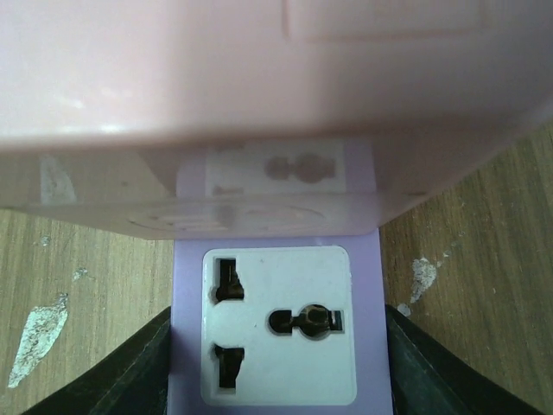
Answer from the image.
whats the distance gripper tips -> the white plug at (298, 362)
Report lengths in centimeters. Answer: 2.3 cm.
